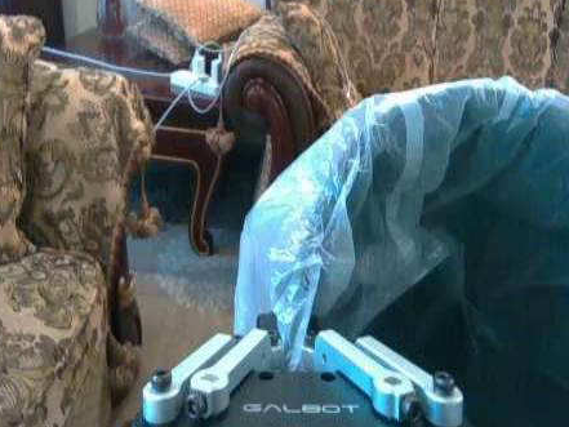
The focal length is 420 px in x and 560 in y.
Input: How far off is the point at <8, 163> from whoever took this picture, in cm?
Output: Approximately 80.3 cm
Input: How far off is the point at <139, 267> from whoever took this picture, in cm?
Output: Approximately 153.7 cm
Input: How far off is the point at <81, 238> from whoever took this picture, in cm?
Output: Approximately 86.0 cm
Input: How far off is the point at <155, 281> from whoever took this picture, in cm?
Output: Approximately 150.5 cm
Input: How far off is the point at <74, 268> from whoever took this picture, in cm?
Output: Approximately 81.3 cm
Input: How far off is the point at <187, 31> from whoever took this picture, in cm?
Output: Approximately 157.7 cm
